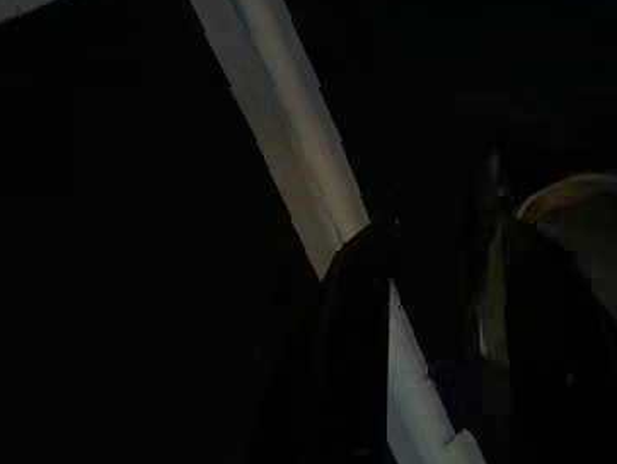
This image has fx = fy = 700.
- Compute the depth of pixel (285, 212) in camera coordinates.
(A) 318 mm
(B) 604 mm
- B
- Depth to pixel (273, 188), please.
(A) 409 mm
(B) 600 mm
- B
- I want to know how far pixel (432, 452) is from the camera.
(A) 1210 mm
(B) 641 mm
- B
- Please report the distance between the lens and pixel (222, 11).
(A) 568 mm
(B) 277 mm
- A
- How far is it from pixel (432, 452) over to pixel (222, 11)?
(A) 1557 mm
(B) 429 mm
(C) 817 mm
(D) 2967 mm
- B
- Depth to pixel (418, 106), please.
(A) 323 mm
(B) 570 mm
(C) 183 mm
(D) 104 mm
- B
